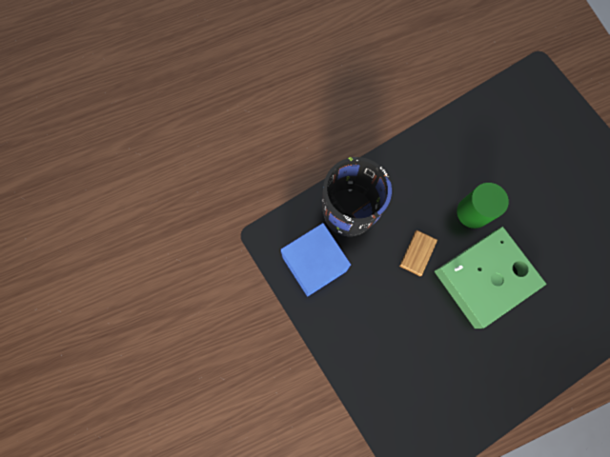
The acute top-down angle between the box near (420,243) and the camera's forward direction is 25 deg.
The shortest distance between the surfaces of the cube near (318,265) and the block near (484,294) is 5 inches.
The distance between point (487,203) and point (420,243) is 4 inches.
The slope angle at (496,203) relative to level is 0 deg.
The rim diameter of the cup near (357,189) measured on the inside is 3 inches.
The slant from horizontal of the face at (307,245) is 0 deg.
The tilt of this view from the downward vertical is 13 deg.
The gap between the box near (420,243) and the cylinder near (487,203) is 2 inches.
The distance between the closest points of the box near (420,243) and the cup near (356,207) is 2 inches.
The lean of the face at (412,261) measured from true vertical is 90 deg.
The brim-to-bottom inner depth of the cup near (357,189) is 4 inches.
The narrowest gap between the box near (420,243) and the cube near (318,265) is 3 inches.
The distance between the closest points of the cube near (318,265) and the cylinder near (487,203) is 7 inches.
